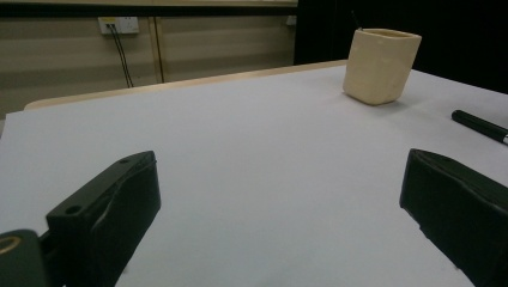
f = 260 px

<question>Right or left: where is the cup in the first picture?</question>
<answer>Right</answer>
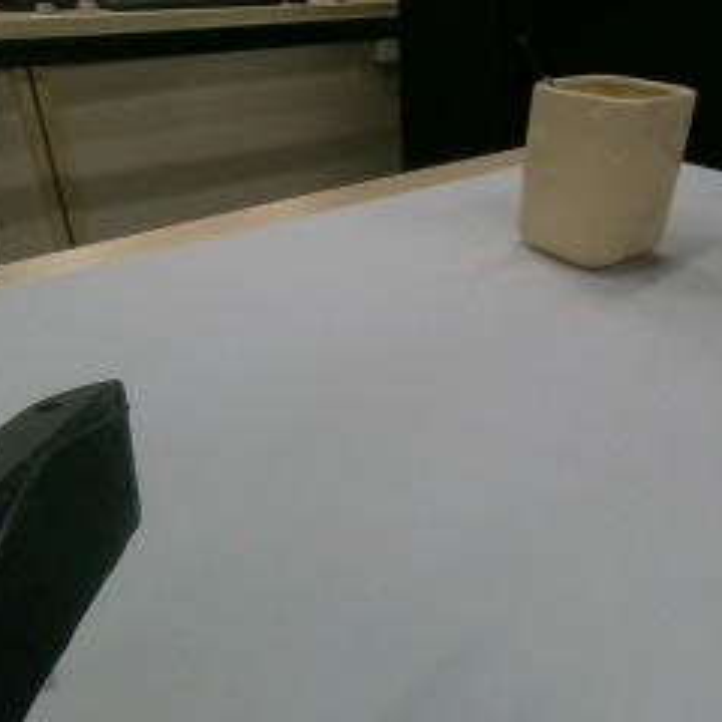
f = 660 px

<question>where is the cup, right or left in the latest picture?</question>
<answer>Right</answer>
